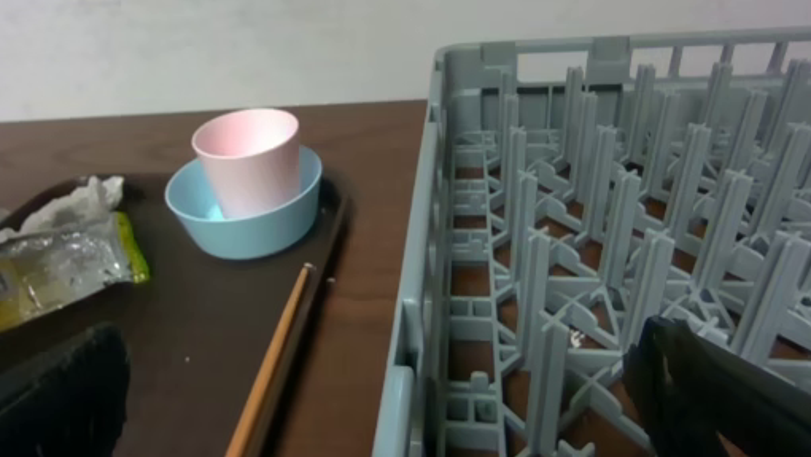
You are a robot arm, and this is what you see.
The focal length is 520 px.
> Assess: is the pink cup too wide for a finger spread of 11 centimeters?
Nope.
> Relative to the light blue bowl at <245, 238>, where is the pink cup at <264, 172> along the camera's left/right, up/down and forward/back axes? Report lengths in cm. No need to be exact.
2 to the right / 5 up / 1 back
